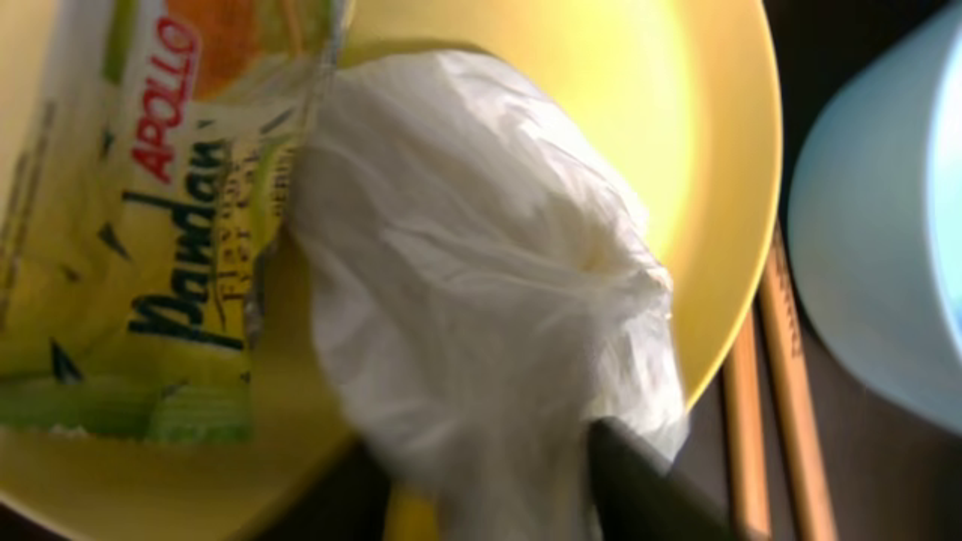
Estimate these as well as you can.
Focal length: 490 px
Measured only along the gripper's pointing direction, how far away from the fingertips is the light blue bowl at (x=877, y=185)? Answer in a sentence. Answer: The light blue bowl lies ahead of the gripper tips, along the gripper axis, by 31mm.
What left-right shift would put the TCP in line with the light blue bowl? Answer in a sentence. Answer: The left-right offset of the light blue bowl with respect to the end effector is 85mm right.
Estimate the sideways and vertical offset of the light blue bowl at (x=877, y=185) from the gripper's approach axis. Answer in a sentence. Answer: The alignment correction needed for the light blue bowl at (x=877, y=185) in the gripper's own frame is 85mm right and 43mm up.
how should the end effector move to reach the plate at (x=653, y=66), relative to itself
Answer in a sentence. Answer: Measured from the fingertips in the gripper frame, the plate at (x=653, y=66) lies 43mm right, 65mm up and 62mm forward.
